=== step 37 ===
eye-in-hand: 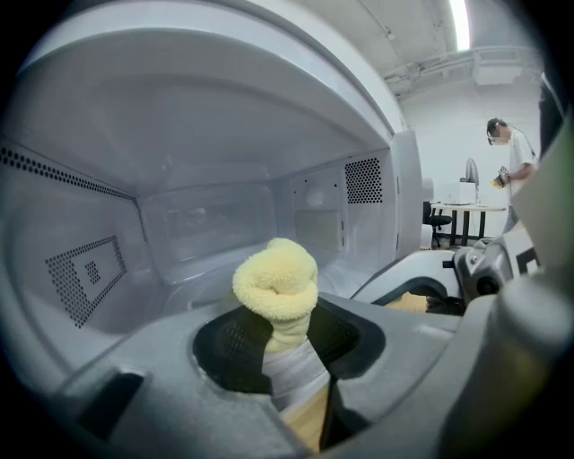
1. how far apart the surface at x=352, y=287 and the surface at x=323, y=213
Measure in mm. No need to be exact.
About 124 mm, straight-line.
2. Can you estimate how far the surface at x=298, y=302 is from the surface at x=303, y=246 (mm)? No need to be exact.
They're about 208 mm apart.
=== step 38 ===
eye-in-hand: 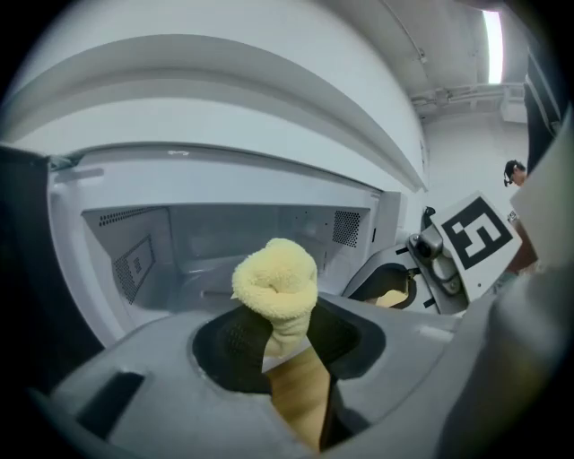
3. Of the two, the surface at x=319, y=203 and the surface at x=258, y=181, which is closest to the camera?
The closer one is the surface at x=258, y=181.
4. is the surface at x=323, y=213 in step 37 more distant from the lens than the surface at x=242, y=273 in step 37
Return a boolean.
true
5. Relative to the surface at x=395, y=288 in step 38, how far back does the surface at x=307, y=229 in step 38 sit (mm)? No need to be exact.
Around 163 mm deeper.
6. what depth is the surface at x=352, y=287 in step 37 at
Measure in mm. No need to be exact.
Its depth is about 173 mm.
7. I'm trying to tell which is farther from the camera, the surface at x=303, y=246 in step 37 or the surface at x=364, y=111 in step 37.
The surface at x=303, y=246 in step 37 lies farther out.
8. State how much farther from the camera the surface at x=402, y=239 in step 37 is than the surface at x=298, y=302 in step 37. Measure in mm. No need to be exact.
Around 92 mm, I think.
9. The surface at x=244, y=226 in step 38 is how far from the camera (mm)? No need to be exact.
The depth is 353 mm.
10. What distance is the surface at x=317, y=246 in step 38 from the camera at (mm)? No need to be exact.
I'd estimate 274 mm.
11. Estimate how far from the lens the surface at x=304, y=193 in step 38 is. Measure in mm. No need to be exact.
The depth is 104 mm.
